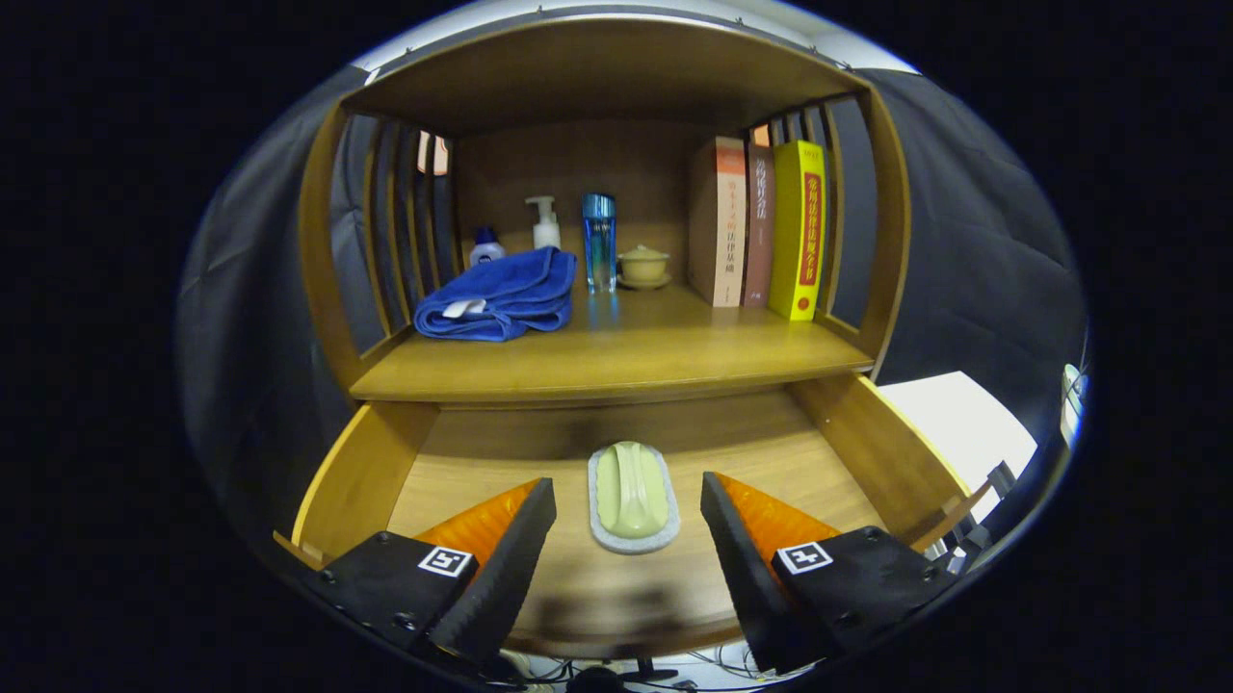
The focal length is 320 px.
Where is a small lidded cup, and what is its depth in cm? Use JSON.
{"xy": [643, 266], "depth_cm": 46.1}
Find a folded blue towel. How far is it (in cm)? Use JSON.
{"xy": [501, 294], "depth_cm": 32.1}
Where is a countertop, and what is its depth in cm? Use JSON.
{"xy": [616, 361], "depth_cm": 27.3}
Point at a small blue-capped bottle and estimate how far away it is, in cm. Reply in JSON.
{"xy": [485, 247], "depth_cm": 45.8}
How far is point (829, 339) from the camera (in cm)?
30.6
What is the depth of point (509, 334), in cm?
31.4
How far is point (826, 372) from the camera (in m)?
0.253
